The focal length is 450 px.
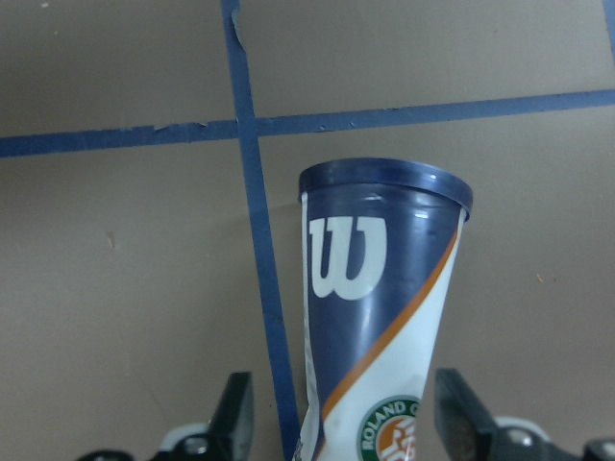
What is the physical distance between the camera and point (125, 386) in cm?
21.6

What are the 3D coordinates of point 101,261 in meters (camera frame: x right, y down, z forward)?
(-0.102, 0.015, 0.219)

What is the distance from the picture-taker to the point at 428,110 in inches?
9.96

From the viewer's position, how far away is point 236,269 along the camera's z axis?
0.229m

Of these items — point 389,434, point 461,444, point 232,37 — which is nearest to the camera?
point 461,444

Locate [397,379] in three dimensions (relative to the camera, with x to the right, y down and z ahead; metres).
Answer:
(0.031, 0.052, 0.157)

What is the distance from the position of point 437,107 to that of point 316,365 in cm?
16.4

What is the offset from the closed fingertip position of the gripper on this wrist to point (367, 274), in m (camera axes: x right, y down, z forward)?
(0.009, -0.042, 0.002)

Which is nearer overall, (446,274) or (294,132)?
(446,274)

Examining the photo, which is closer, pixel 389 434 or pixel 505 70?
pixel 389 434

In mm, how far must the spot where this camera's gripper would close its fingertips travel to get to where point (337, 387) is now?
3

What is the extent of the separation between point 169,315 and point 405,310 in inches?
4.80

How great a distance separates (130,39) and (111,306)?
0.448ft

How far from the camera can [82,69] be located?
0.225 m

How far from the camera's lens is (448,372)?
0.490 ft

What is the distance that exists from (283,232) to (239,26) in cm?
11.4

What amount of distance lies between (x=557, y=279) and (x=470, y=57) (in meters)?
0.139

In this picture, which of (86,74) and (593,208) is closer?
(86,74)

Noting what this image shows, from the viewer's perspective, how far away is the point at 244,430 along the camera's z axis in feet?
0.445

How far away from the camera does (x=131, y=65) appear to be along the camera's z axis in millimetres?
229

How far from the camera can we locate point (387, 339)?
0.159 meters

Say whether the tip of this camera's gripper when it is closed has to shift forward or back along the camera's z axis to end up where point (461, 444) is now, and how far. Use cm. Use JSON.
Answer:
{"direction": "back", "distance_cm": 3.3}

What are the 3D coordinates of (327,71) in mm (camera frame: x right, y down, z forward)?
(10, -88, 245)

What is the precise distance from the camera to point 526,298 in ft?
0.834

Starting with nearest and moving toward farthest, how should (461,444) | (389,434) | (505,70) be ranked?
1. (461,444)
2. (389,434)
3. (505,70)

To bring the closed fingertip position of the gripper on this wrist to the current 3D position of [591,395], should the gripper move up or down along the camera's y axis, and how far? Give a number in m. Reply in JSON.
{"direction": "down", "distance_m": 0.036}

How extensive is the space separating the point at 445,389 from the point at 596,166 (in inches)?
7.94
